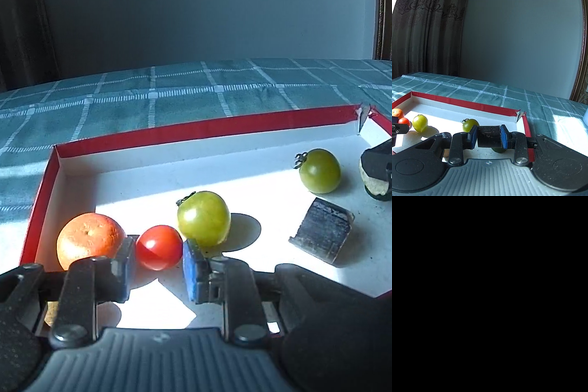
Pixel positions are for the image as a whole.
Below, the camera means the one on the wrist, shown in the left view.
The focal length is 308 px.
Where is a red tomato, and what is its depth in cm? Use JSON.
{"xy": [159, 247], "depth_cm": 15.3}
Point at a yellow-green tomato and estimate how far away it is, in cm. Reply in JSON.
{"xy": [203, 218], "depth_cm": 17.9}
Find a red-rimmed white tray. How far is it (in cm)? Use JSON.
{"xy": [211, 127], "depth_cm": 26.8}
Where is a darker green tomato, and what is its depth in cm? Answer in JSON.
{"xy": [319, 170], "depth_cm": 20.8}
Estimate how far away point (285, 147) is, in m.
0.276
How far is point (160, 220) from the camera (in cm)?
21.8
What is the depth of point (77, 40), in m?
1.124
